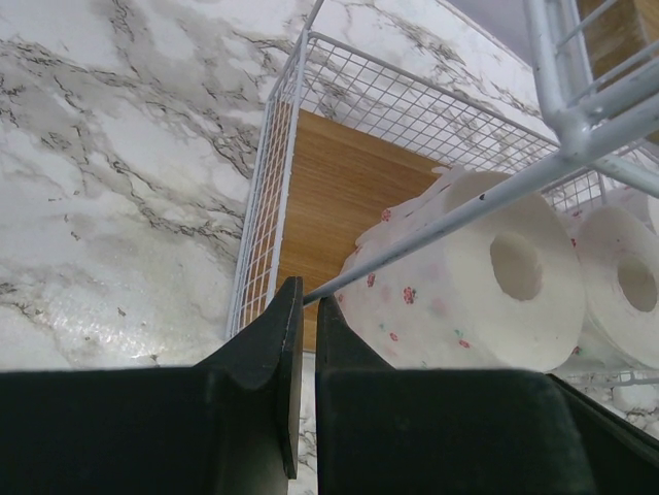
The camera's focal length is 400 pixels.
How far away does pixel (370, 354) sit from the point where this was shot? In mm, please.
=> Depth: 88mm.
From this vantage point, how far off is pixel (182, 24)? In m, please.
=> It's roughly 0.319m from the lens.
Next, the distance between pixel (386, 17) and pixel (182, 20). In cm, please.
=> Somewhere around 22.4cm.
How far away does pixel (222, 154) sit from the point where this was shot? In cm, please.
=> It's 30.0cm away.
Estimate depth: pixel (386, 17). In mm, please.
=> Maybe 435mm.
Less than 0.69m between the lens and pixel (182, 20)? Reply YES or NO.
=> YES
